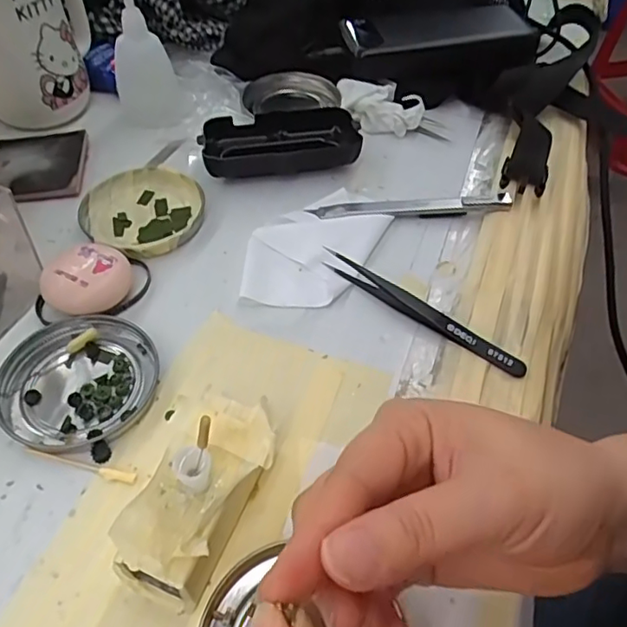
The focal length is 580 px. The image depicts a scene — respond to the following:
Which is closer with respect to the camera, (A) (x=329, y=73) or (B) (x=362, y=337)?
(B) (x=362, y=337)

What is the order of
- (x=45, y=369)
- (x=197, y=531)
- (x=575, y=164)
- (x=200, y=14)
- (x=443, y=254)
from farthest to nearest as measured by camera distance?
(x=200, y=14) → (x=575, y=164) → (x=443, y=254) → (x=45, y=369) → (x=197, y=531)

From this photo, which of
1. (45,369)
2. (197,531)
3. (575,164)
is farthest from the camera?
(575,164)

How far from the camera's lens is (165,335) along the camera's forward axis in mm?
322

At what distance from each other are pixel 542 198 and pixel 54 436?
1.058 feet

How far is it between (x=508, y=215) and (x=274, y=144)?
17.5 cm

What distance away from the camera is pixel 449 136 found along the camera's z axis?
17.55 inches

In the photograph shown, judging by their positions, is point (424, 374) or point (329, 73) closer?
point (424, 374)

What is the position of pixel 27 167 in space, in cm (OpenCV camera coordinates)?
(-20.1, -10.3, 41.0)

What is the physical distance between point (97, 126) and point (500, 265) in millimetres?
330

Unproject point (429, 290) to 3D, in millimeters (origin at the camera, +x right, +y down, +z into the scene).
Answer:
(69, -14, 347)

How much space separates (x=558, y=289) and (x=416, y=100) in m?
0.187

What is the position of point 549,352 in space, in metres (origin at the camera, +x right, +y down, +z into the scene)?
(0.132, 0.022, 0.327)

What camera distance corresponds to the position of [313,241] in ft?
1.211

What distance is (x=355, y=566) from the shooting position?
0.514ft

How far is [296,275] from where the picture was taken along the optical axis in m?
0.353

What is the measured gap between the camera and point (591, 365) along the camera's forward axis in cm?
114.5

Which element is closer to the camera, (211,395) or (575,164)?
(211,395)

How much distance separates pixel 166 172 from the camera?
1.318 ft

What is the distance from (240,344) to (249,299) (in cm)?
2.9

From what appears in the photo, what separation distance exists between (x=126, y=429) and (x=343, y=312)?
0.437 feet

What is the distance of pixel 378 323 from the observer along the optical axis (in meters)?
0.334

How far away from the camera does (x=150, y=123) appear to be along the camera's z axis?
449mm
